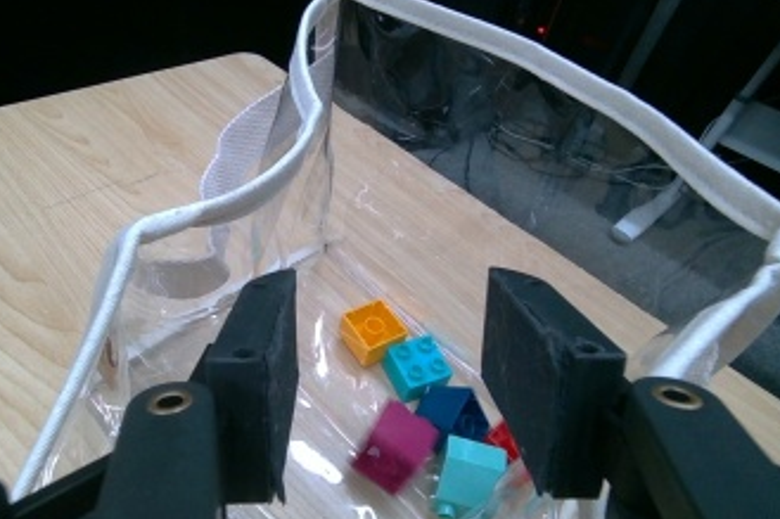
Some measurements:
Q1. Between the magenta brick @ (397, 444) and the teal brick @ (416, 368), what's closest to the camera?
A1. magenta brick

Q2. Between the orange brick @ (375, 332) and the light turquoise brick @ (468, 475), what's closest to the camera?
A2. light turquoise brick

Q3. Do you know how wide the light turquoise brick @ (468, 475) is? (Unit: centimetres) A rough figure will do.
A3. 3

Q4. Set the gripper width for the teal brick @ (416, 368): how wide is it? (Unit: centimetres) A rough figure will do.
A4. 4

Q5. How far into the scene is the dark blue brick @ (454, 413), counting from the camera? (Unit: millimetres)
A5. 286

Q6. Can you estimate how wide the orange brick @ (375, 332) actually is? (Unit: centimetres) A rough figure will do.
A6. 4

